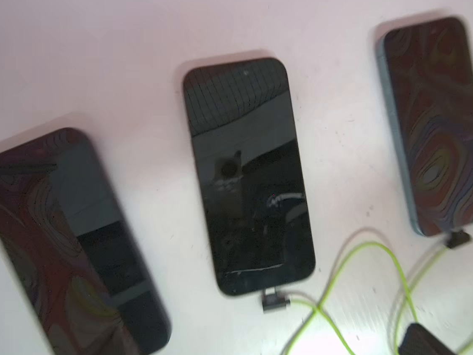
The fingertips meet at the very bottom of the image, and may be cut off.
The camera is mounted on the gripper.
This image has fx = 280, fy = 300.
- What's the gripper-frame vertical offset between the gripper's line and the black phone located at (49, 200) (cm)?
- 0.1 cm up.
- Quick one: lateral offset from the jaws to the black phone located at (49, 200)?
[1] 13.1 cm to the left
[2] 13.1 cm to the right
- [1]
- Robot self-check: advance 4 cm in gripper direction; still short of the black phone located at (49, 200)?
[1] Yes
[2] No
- [1]
